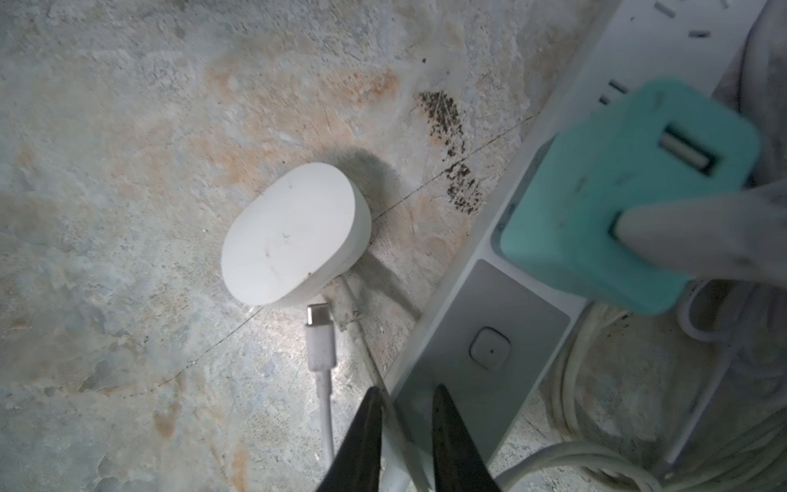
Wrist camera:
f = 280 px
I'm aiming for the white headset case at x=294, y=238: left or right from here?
left
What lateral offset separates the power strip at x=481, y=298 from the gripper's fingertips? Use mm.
right: 28mm
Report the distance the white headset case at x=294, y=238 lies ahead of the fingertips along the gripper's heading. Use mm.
about 27mm
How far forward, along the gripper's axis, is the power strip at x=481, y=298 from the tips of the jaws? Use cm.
about 2cm
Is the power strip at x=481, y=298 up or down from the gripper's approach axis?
up
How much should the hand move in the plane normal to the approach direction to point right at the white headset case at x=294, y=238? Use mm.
left: 39mm / up: 45mm
